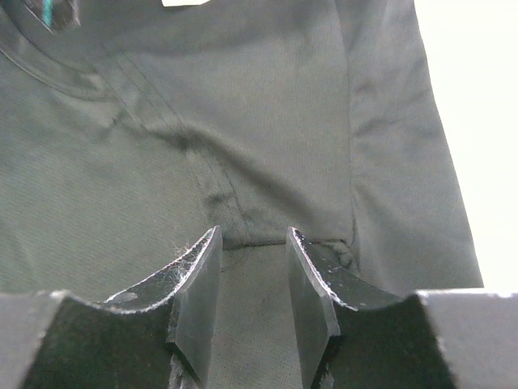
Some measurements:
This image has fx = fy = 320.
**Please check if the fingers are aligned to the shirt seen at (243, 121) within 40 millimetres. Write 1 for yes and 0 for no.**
1

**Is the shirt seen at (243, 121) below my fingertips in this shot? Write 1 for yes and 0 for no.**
0.

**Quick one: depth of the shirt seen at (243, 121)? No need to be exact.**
181 millimetres.

